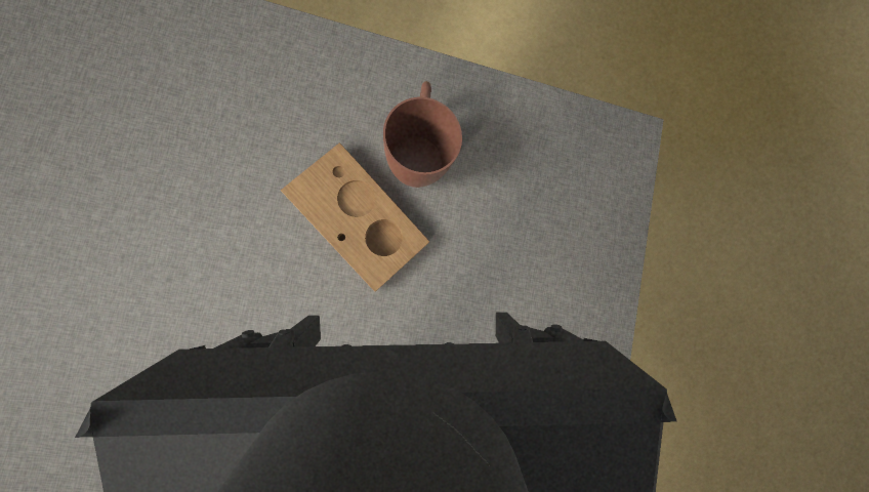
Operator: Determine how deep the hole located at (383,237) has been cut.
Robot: Around 1.7cm
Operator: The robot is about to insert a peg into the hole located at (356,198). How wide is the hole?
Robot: Around 4.2cm
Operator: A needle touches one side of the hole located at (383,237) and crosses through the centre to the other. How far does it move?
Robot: Around 4.2cm
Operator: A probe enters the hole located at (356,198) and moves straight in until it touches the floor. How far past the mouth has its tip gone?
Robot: Around 0.6cm
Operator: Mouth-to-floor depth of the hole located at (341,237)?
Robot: Around 1.5cm
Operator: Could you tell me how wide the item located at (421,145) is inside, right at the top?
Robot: Around 7.4cm
